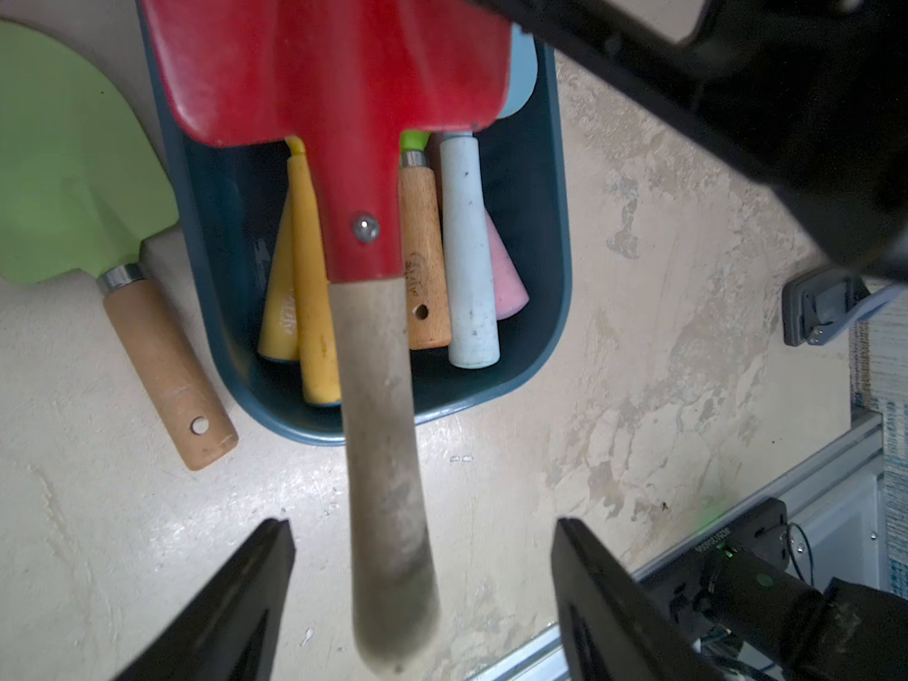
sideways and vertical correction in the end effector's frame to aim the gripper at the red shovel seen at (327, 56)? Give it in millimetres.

Move the gripper 18 millimetres to the left and 94 millimetres up.

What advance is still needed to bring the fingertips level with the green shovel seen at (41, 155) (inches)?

Approx. 4.5 inches.

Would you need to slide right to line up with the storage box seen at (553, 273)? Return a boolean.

true

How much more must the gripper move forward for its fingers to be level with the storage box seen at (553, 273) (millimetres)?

Something like 125 millimetres.

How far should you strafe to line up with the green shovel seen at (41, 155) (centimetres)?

16.0 centimetres to the left, more or less.

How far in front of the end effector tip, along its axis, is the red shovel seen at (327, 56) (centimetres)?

Something like 2.3 centimetres.

